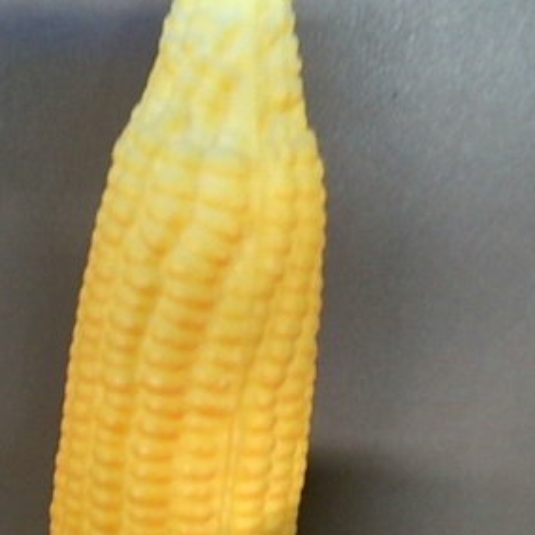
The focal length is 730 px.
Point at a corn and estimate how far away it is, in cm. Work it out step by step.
Location: (193, 349)
Opposite edges: (72, 351), (314, 378)
Size in the image = √((314 - 72)² + (378 - 351)²) = 244 px
Physical size ≈ 4.2 cm
Depth = focal length · physical size / size in the image = 730 · 4.2 / 244 = 12.6 cm
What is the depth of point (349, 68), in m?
0.135
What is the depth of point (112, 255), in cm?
11.9
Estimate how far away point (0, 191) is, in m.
0.149
